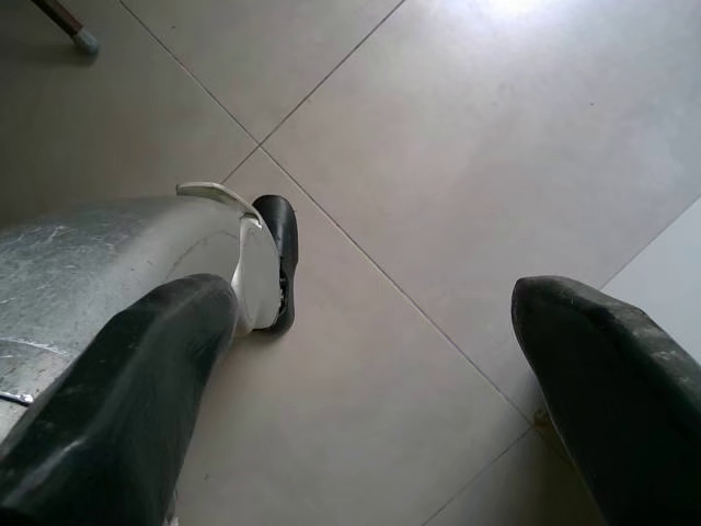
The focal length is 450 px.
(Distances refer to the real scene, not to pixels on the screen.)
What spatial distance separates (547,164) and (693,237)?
19.9 cm

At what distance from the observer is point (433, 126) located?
60.4cm

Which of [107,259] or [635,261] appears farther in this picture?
[635,261]

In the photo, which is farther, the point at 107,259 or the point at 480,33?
the point at 480,33

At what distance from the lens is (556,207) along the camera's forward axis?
2.020 ft

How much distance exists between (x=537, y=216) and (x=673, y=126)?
0.216m

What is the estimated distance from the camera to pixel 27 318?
102 mm

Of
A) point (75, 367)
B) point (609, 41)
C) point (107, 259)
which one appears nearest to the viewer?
point (75, 367)

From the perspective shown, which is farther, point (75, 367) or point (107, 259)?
point (107, 259)

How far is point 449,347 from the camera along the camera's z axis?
64.6cm

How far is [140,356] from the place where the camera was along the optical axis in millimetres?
63

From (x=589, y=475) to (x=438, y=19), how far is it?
2.058 feet

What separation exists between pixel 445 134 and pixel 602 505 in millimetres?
580

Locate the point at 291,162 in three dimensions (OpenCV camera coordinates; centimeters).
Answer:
(-8.3, -13.4, 61.6)

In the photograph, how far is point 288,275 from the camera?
1.942 feet

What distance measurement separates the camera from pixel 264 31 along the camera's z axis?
594 mm

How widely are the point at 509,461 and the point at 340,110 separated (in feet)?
1.895

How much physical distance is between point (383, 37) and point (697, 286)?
0.486 m

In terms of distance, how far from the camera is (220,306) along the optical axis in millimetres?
96

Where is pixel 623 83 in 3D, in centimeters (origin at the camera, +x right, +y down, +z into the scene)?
(36.8, -23.7, 59.3)

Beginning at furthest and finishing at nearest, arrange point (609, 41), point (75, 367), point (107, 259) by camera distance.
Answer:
point (609, 41)
point (107, 259)
point (75, 367)

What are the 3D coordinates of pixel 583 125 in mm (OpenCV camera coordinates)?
(317, -183, 601)

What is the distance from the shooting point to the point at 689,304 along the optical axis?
482 millimetres
